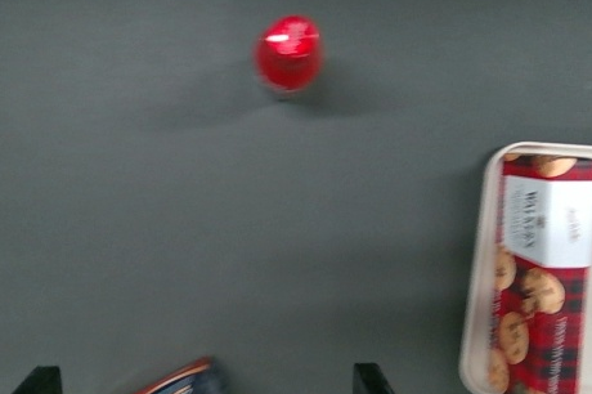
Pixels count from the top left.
Before grasping the red cookie box at [539, 283], does the gripper need to go left?
Answer:
No.
Approach-axis distance from fingertips to the red cookie box at [539, 283], please.
Answer:
That'd be 24.6 centimeters.
